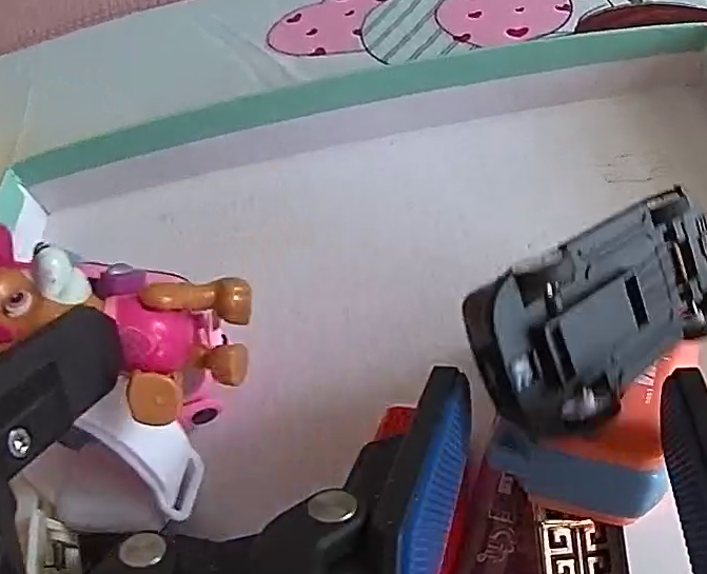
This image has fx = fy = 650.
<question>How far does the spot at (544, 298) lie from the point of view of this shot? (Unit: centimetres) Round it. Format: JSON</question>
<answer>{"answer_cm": 11}</answer>
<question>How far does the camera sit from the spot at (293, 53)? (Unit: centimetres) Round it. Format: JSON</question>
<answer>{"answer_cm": 29}</answer>
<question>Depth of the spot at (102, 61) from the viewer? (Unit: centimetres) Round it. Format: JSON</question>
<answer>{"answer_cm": 32}</answer>
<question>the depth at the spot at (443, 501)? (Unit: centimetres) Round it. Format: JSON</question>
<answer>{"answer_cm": 10}</answer>
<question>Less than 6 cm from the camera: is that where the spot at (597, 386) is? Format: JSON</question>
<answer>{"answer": false}</answer>
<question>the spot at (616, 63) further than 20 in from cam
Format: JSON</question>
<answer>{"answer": false}</answer>
